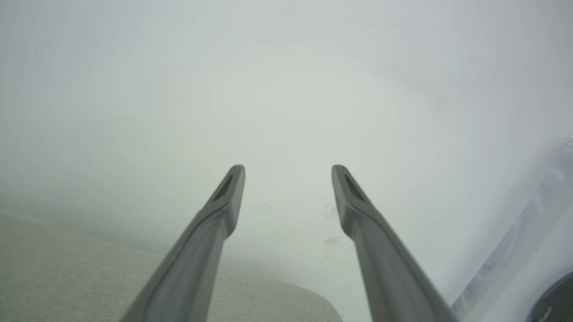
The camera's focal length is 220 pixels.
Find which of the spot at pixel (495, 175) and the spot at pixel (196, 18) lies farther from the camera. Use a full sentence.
Of the pair the spot at pixel (495, 175) and the spot at pixel (196, 18), the one farther out is the spot at pixel (495, 175).
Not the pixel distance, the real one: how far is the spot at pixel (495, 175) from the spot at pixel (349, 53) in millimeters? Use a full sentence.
The distance separating the spot at pixel (495, 175) and the spot at pixel (349, 53) is roughly 518 millimetres.
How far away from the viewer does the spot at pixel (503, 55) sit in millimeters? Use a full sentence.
As far as I can tell, the spot at pixel (503, 55) is 494 millimetres from the camera.
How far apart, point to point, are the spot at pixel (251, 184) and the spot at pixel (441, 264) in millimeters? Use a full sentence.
From the spot at pixel (251, 184) to the spot at pixel (441, 264) it is 623 millimetres.
